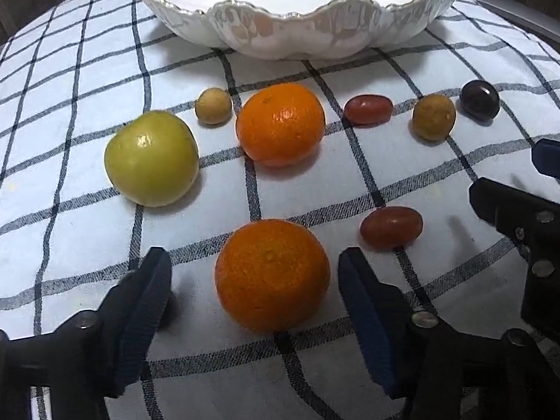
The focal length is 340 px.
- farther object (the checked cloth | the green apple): green apple
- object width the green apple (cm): 4.6
